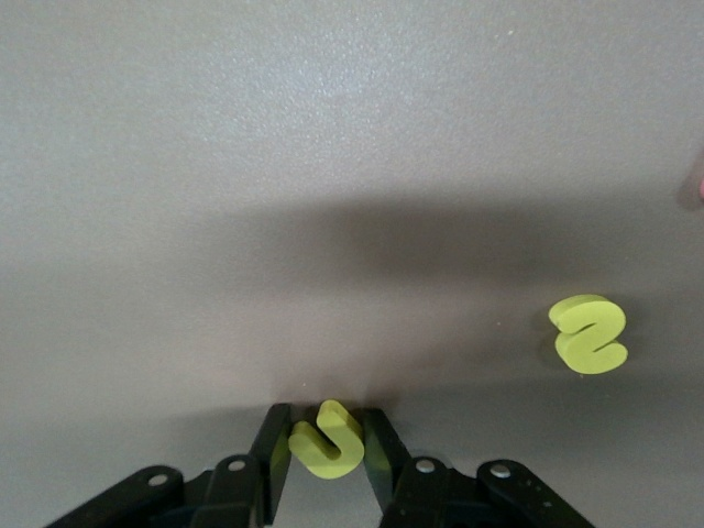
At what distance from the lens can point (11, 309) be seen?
15.4 centimetres

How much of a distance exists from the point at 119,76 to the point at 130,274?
2.51 inches

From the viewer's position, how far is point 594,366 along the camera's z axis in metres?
0.135

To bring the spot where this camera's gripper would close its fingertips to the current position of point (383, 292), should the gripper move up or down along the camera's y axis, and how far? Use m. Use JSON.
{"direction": "up", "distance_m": 0.055}

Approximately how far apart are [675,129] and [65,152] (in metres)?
0.188

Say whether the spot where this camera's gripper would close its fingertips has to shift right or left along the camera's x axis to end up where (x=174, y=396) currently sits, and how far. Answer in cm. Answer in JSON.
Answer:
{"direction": "left", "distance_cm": 5.7}

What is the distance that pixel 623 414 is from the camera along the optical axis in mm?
145

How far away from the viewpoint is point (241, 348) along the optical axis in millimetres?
150

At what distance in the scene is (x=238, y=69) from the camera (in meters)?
0.128

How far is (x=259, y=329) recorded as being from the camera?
148 mm

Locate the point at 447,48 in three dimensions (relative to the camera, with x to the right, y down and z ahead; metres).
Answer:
(0.026, -0.063, 0.122)

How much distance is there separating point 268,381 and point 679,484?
0.491ft

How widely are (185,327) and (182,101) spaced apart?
0.075 meters

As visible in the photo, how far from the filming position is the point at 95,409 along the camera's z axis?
16.1 centimetres

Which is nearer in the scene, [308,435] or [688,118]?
[688,118]

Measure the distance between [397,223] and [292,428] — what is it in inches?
3.22

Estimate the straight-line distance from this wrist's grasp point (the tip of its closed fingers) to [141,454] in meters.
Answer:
0.074

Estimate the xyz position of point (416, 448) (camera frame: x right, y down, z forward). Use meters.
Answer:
(0.022, 0.065, 0.155)

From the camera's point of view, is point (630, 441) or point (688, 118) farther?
point (630, 441)

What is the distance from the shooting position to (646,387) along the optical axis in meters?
0.142

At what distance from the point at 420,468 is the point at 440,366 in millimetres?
39

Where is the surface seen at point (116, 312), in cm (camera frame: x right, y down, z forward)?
(-8.5, 1.6, 15.1)

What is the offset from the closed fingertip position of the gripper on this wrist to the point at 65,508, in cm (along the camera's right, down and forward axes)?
(-10.9, 3.7, 1.0)

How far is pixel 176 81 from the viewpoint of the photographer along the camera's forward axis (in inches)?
5.11
